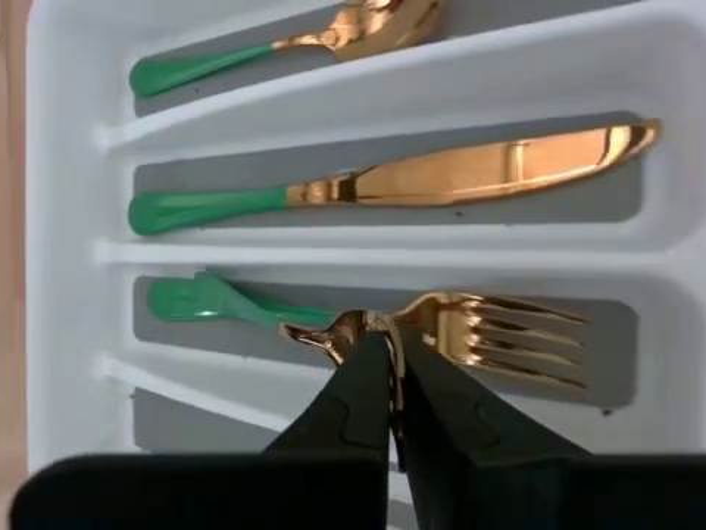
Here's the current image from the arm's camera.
1. So how far away from us is the point at <41, 460> in this picture? Give it in mm.
225 mm from the camera.
2. So how far away from us is the point at <149, 364> in this picture? Give it in mm.
243 mm from the camera.
3. So how far away from us is the point at <369, 106> in this picture? Give it in mm.
178 mm from the camera.
4. So how far away from us is the point at <461, 175> in this picture? Give it in mm.
173 mm from the camera.
5. So how far away from us is the point at <322, 170> in this picture? Give it in mm.
200 mm from the camera.
